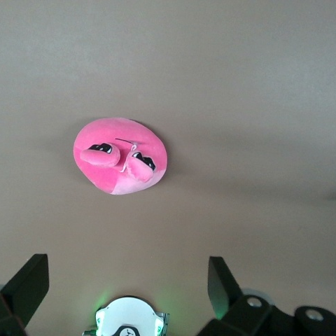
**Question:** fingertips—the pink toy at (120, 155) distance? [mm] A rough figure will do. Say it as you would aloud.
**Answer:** three hundred eleven millimetres

